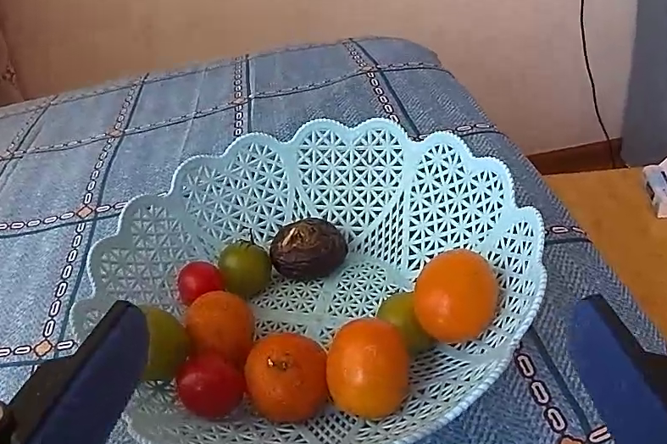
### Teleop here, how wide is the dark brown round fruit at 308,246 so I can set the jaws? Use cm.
Roughly 4.1 cm.

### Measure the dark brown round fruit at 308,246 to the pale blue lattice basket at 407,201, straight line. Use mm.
63 mm

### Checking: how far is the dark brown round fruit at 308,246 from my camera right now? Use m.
0.273 m.

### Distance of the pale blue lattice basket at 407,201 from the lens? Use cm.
Around 29.7 cm.

